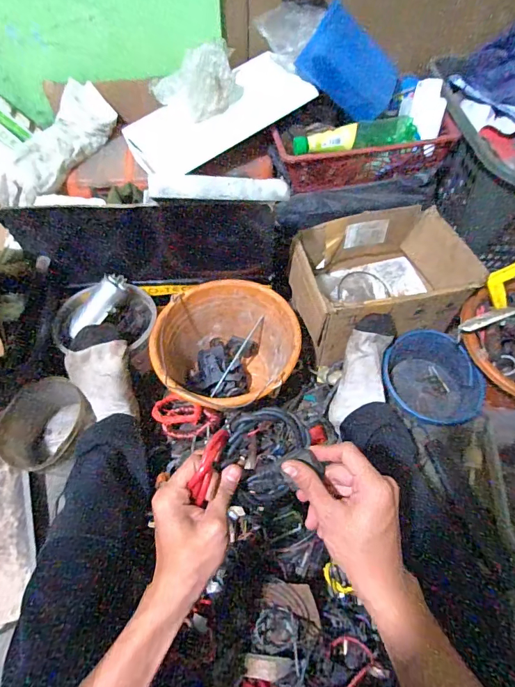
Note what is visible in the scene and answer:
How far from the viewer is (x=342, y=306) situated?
644 mm

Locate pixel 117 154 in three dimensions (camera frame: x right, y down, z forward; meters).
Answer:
(-0.276, -0.373, 0.773)

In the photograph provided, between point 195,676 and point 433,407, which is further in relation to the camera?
point 433,407

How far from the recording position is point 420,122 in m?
0.76

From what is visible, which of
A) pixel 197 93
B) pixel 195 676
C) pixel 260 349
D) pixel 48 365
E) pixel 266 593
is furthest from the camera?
pixel 260 349

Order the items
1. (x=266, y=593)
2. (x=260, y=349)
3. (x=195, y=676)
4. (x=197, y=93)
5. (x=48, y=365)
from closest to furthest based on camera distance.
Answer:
(x=195, y=676) < (x=266, y=593) < (x=197, y=93) < (x=48, y=365) < (x=260, y=349)

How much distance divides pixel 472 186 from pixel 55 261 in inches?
29.88

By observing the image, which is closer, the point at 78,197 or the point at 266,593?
the point at 266,593

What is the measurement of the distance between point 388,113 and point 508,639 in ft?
3.12

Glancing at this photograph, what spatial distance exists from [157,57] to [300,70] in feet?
0.98

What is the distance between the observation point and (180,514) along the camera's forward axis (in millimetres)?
336

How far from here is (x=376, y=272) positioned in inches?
34.07

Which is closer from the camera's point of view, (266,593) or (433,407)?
(266,593)

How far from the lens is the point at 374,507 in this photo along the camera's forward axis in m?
0.32

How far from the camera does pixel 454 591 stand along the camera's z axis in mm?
653

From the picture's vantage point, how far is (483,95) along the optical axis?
771 mm

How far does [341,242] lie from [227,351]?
0.32 meters

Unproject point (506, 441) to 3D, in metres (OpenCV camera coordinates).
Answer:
(0.450, 0.177, 0.708)

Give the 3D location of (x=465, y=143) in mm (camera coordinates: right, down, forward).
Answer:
(374, -360, 704)

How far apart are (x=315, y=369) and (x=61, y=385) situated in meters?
0.50

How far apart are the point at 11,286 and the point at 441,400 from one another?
818 millimetres

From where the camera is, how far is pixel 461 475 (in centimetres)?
69.5

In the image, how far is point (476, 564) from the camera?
2.124 feet
